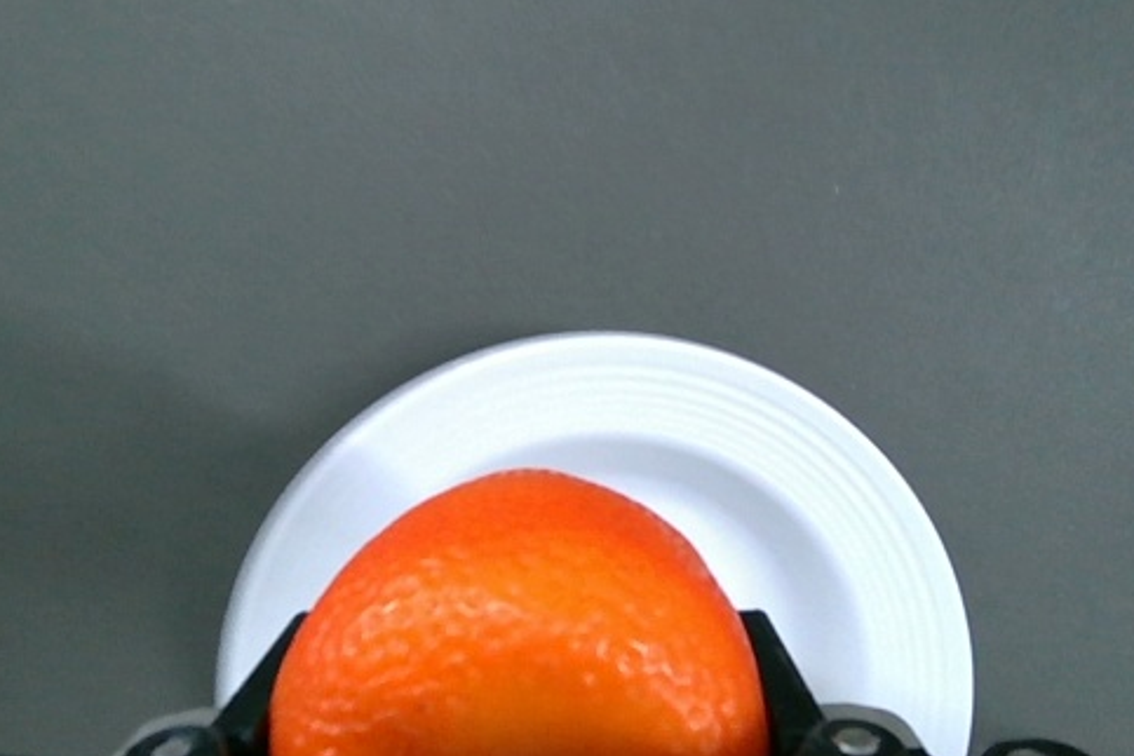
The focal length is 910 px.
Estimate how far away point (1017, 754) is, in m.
0.105
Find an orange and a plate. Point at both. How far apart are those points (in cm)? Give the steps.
Orange: at (517, 710), depth ≈ 11.8 cm
Plate: at (813, 534), depth ≈ 27.1 cm
Gap across the image ≈ 7.6 cm
Depth gap = 27.1 − 11.8 = 15.3 cm
Distance = √(gap across the image² + depth gap²) = √(7.6² + 15.3²) = 17.1 cm
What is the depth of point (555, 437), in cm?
26.6
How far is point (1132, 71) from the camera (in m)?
0.295
